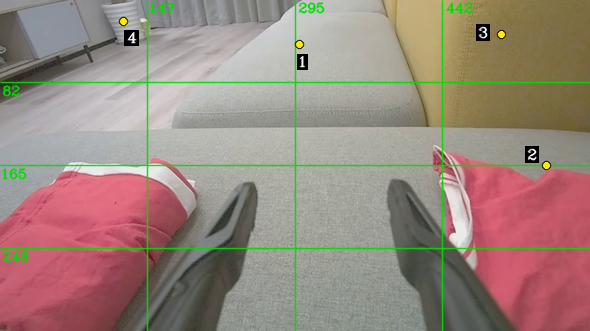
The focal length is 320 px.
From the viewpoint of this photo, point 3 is 0.467 m away.
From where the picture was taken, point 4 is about 3.220 m away.
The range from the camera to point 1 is 0.976 m.
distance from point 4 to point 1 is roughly 2.986 m
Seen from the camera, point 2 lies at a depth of 0.352 m.
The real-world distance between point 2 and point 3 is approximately 0.232 m.
